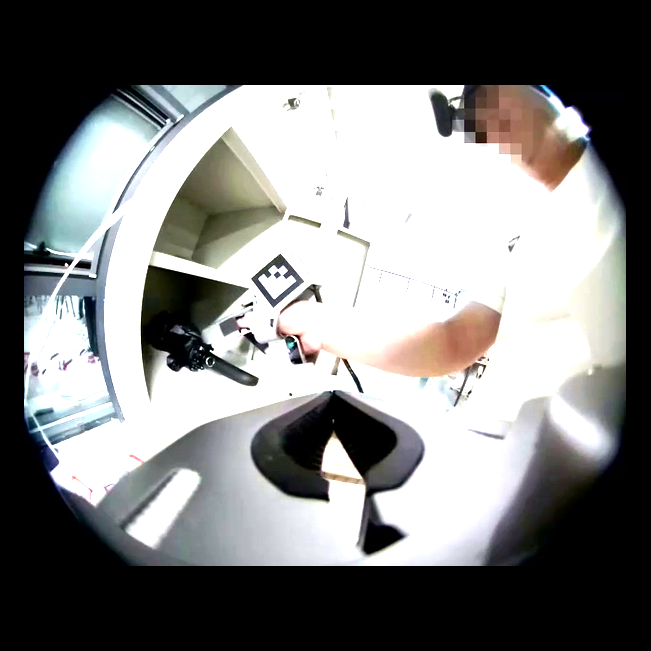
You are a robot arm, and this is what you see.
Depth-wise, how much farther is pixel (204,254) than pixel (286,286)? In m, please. Around 0.222 m.
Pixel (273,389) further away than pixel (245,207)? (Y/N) Y.
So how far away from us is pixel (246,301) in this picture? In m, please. Around 0.357 m.
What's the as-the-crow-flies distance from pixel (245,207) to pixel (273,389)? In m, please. Around 0.676 m.
